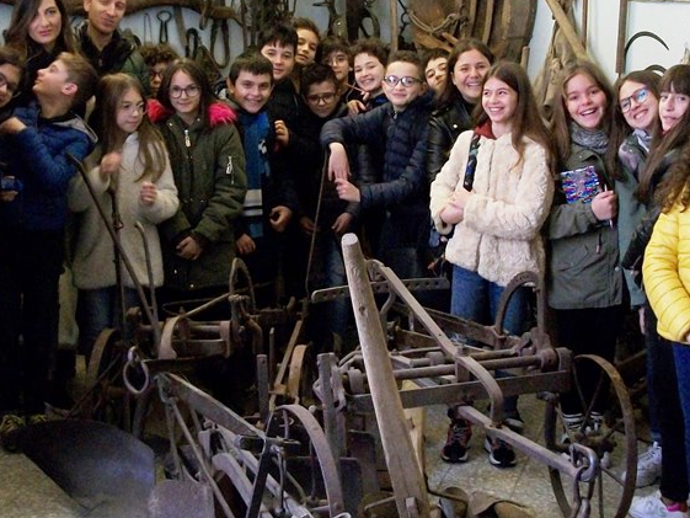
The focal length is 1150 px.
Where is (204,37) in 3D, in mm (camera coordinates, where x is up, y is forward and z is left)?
(1238, 6361, 783)

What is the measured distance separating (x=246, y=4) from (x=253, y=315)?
2.92m

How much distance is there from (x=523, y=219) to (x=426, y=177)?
0.70 m

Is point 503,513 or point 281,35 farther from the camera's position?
point 281,35

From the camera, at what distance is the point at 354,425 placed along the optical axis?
337 cm

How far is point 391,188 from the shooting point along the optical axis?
476 cm

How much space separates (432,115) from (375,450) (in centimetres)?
182

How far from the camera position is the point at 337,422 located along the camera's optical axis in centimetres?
314

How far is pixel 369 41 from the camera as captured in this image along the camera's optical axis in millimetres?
5392

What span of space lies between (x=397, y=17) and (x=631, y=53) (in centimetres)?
195

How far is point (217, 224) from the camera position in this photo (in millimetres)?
4504

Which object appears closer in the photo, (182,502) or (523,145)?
(182,502)

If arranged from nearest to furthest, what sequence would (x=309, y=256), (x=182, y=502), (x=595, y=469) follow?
1. (x=595, y=469)
2. (x=182, y=502)
3. (x=309, y=256)

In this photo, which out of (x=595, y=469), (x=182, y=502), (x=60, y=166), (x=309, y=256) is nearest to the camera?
(x=595, y=469)

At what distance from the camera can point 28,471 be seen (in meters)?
4.06

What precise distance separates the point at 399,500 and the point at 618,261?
68.7 inches

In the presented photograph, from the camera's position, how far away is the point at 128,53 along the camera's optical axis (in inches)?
190

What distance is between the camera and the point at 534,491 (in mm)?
4068

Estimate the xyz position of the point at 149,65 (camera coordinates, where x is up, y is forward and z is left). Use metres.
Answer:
(0.92, 5.43, 0.93)

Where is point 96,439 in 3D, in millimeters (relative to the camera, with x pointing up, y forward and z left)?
(-615, 3877, 845)

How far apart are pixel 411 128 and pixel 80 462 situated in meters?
1.93

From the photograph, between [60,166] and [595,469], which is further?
[60,166]

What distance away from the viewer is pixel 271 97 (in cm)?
503
